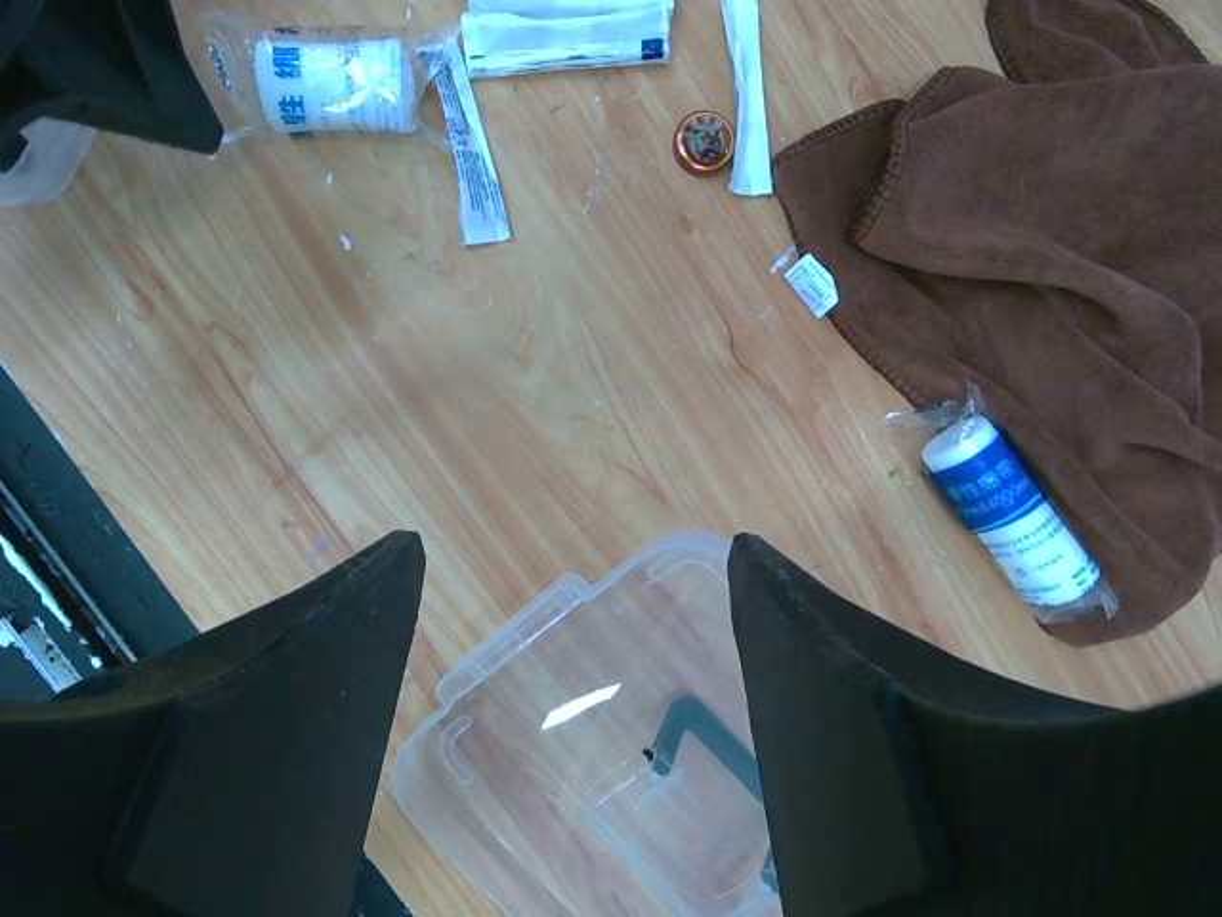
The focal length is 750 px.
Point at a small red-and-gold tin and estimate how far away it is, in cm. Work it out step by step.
Position in the image: (701, 134)
Endpoints: (703, 111), (703, 176)
Size in pixels = 176 − 111 = 65 px
True size ≈ 2.7 cm
Depth = focal length × true size ÷ size in pixels = 750 × 2.7 ÷ 65 = 31.2 cm
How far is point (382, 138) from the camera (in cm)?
30.1
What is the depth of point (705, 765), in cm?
32.4
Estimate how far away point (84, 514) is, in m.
0.299
